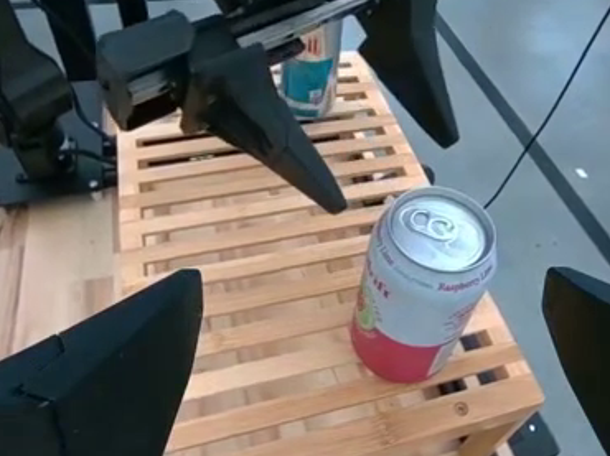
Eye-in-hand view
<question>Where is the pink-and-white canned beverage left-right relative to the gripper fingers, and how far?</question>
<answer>0.038m right.</answer>
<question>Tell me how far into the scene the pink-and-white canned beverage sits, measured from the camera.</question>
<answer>0.261m.</answer>
